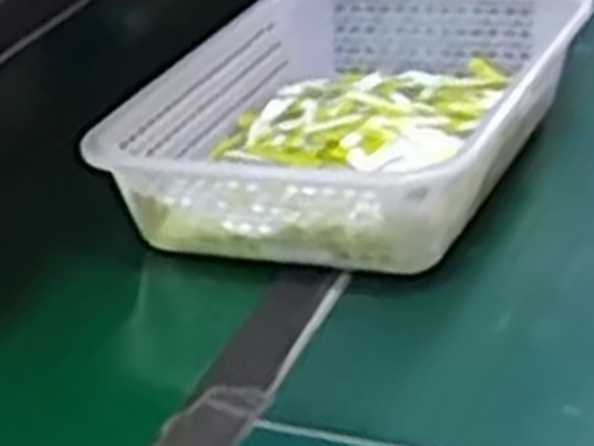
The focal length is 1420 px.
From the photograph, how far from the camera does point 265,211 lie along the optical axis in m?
0.90

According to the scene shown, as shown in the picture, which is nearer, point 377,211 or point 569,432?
point 569,432

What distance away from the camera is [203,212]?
3.010 feet

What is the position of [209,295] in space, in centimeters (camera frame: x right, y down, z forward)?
(-5.9, 4.8, 95.0)

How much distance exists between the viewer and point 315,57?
1.19 metres

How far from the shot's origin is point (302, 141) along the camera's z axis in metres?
1.01

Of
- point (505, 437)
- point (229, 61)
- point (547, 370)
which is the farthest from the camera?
point (229, 61)

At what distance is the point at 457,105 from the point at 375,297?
225 millimetres

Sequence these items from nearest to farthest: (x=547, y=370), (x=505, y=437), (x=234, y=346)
1. (x=505, y=437)
2. (x=547, y=370)
3. (x=234, y=346)

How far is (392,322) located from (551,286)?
11.5cm

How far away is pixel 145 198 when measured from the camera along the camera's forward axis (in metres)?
0.93

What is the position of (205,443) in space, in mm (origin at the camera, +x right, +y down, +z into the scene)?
(-47, 114, 730)

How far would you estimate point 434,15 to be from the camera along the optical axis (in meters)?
1.16

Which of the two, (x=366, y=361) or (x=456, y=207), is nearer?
(x=366, y=361)

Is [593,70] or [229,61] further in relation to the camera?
[593,70]

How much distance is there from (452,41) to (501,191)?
8.56 inches

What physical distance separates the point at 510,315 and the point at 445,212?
0.241 ft

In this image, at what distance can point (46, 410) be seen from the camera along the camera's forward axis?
1000 mm

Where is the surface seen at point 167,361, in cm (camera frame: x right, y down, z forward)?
(-8.9, 9.5, 97.3)

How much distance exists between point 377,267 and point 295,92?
29.7 cm

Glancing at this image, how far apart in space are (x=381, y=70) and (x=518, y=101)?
0.797ft

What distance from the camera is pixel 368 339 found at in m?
0.81

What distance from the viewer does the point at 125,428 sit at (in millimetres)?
1000
